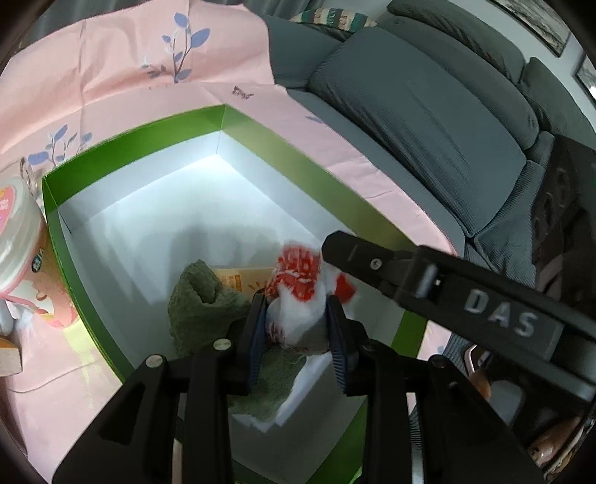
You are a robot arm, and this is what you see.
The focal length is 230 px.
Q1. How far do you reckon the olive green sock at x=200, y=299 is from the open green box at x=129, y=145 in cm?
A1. 14.6

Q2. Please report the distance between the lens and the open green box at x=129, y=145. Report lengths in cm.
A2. 14.3

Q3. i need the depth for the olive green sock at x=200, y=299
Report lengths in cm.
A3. 11.8

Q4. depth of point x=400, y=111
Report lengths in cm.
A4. 47.0

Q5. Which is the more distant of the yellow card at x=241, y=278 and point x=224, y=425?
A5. yellow card at x=241, y=278

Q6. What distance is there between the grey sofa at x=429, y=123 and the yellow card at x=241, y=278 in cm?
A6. 57.0

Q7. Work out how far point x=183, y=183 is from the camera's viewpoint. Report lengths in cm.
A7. 21.0

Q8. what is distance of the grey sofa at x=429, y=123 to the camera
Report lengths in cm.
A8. 44.9

